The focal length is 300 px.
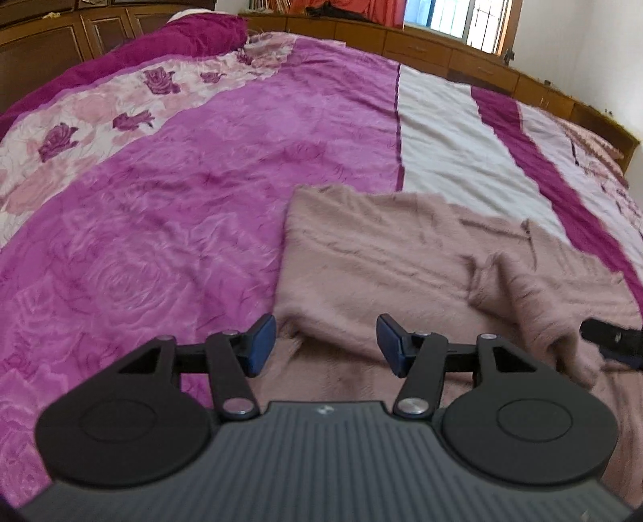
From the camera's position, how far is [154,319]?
0.584 feet

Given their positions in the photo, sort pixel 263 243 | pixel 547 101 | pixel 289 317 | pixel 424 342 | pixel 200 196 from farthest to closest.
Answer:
pixel 547 101, pixel 200 196, pixel 263 243, pixel 289 317, pixel 424 342

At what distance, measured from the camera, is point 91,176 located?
11.31 inches

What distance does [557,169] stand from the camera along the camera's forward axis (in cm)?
61.7

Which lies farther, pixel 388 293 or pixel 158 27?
pixel 158 27

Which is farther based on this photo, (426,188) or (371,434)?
(426,188)

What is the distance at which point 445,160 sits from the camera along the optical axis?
484 mm

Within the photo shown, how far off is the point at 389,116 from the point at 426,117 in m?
0.105

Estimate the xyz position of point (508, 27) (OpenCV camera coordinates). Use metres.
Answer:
(1.716, -2.066, 1.843)

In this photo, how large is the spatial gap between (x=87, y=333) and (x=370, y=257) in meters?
0.235

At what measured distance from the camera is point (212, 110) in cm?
51.7

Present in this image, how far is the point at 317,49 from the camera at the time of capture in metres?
0.982

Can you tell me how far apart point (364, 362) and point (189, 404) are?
0.145 meters

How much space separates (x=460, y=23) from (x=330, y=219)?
305.2 centimetres

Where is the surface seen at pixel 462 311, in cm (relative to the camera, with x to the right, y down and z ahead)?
(10.4, 4.9, 20.8)

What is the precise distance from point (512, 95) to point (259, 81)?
224.3 cm

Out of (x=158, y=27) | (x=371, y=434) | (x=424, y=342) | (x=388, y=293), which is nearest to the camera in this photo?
(x=371, y=434)

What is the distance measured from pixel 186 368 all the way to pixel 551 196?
61.8 cm

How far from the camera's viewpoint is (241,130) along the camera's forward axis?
447 mm

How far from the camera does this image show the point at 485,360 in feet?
0.245

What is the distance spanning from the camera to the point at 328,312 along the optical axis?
0.191m

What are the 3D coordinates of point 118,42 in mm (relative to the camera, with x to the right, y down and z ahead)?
(-795, -784, 727)

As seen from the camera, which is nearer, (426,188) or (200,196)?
(200,196)
